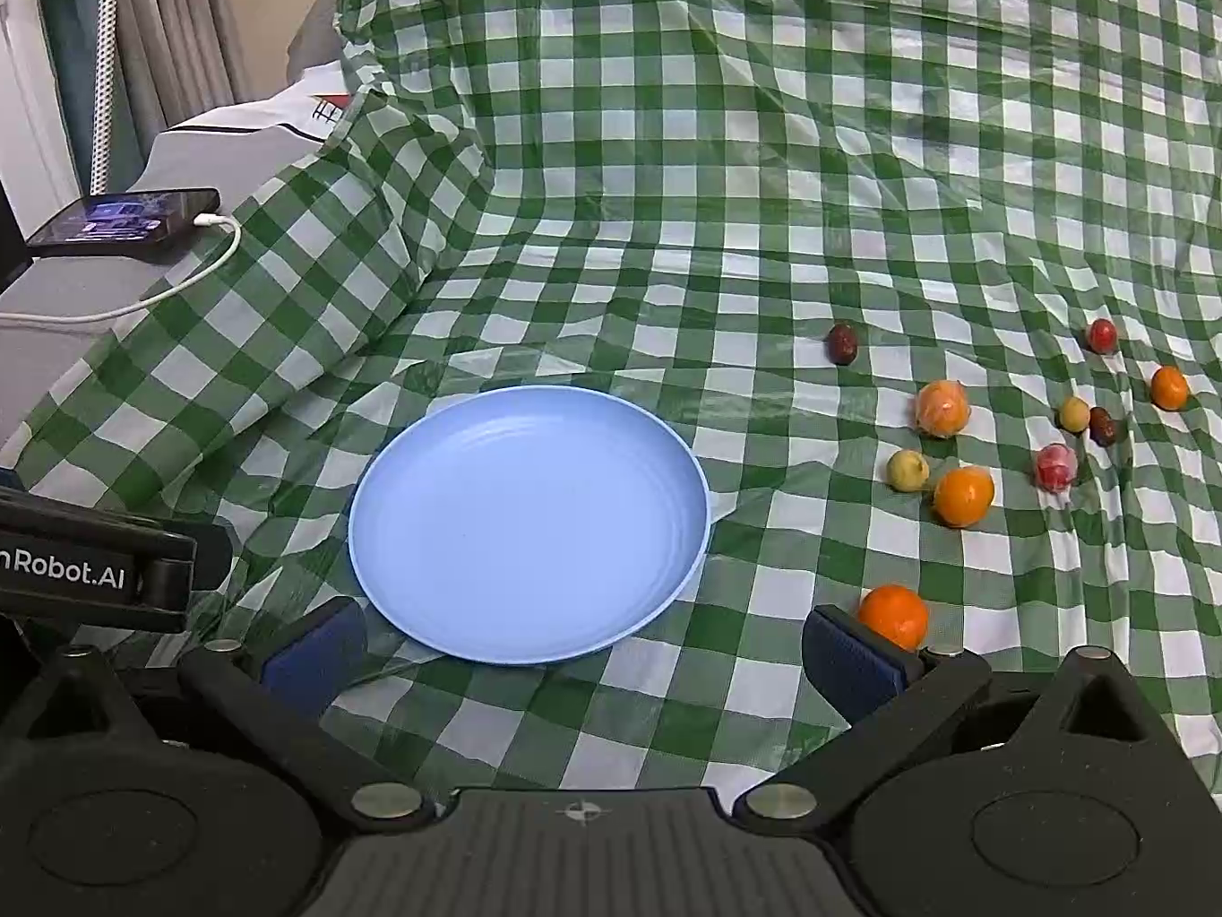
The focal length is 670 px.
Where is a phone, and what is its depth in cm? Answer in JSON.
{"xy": [121, 222], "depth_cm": 36.7}
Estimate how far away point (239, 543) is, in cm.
36.6
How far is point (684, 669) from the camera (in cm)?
31.5
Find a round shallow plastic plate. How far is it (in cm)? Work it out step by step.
Location: (524, 526)
Edge pixels: (349, 524), (709, 524)
Apparent size = 709 - 349 = 360 px
Real size ≈ 19.9 cm
Depth = focal length · real size / apparent size = 670 · 19.9 / 360 = 37.0 cm
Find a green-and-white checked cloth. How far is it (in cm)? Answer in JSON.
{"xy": [673, 113], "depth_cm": 60.5}
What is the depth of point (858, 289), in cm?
53.7
